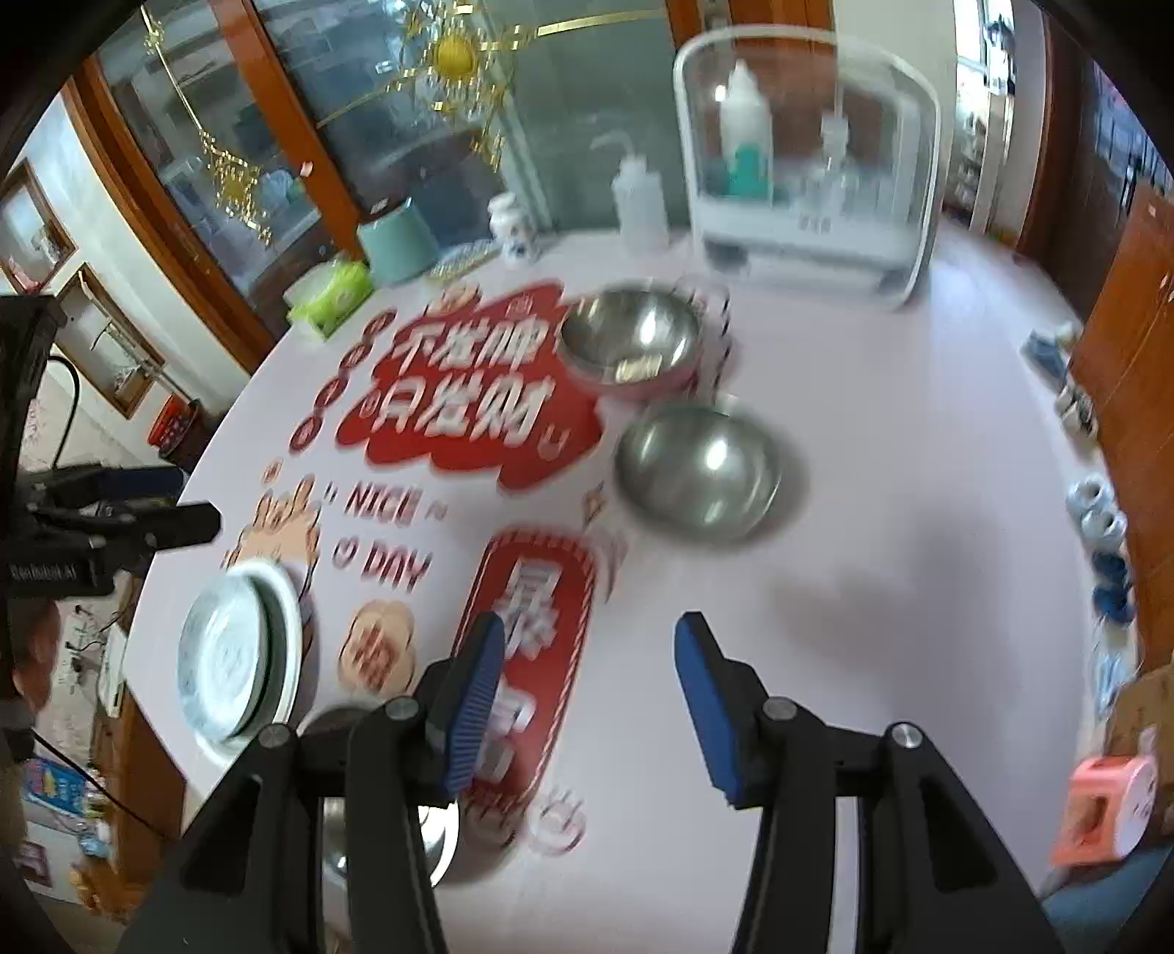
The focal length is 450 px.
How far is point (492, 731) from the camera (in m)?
0.275
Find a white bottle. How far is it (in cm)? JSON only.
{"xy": [637, 190], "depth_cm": 43.7}
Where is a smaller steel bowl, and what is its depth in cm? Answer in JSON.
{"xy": [698, 472], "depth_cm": 30.5}
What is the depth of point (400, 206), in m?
0.534
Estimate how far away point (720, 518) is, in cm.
27.5
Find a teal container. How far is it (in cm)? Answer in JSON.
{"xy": [397, 243], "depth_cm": 56.6}
